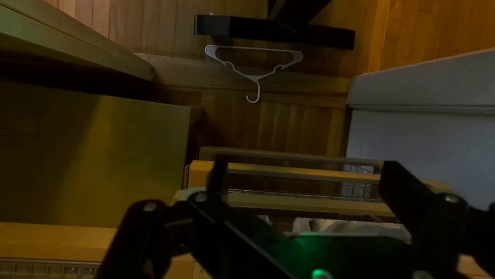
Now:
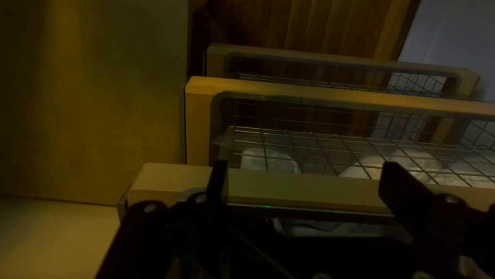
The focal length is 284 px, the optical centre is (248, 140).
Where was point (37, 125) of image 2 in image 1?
[52, 212]
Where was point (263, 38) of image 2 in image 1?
[240, 147]
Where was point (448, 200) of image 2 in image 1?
on the gripper
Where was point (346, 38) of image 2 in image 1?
[302, 147]
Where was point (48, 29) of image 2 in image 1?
[85, 136]
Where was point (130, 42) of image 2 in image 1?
[145, 144]
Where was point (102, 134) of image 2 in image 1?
[107, 218]
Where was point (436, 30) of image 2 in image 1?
[363, 139]
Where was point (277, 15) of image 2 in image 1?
[250, 130]
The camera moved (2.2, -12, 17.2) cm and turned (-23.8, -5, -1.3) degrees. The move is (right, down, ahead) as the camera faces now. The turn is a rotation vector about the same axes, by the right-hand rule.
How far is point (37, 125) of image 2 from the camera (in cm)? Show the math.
Same point in image 1: (52, 212)
Lens distortion: small
Corrected for the turn = (52, 212) rotated by (23.8, 5, 1.3) degrees = (89, 87)
Disparity in x = 89 - 37 = 52 px
Pixels from centre = 89 - 248 = -159 px
Depth = (focal length · move right - pixels from centre · move ahead) / disparity = (284 · 2.2 - (-159) · 17.2) / 52 = (624.8 - (-2734.8)) / 52 = 3359.6 / 52 = 64.6 cm
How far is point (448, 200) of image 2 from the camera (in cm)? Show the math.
Same point in image 1: it moves with the camera, so can't triangulate
Depth by eye ≈ 11.5 cm
